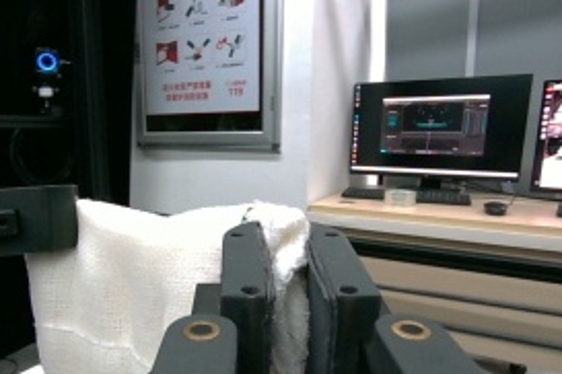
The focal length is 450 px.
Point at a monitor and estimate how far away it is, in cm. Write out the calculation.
Position in the image: (437, 128)
Endpoints: (439, 78), (444, 179)
Size in pixels = √((444 − 439)² + (179 − 78)²) = 101 px
Actual size ≈ 36.8 cm
Depth = focal length × actual size ÷ size in pixels = 450 × 36.8 ÷ 101 = 164.0 cm
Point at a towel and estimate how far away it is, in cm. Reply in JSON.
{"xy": [110, 286], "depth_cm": 15.8}
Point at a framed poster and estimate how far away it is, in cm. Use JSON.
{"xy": [208, 101], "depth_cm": 163.7}
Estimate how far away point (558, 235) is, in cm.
116.0
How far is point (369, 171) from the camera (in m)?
1.832
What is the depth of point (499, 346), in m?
1.322
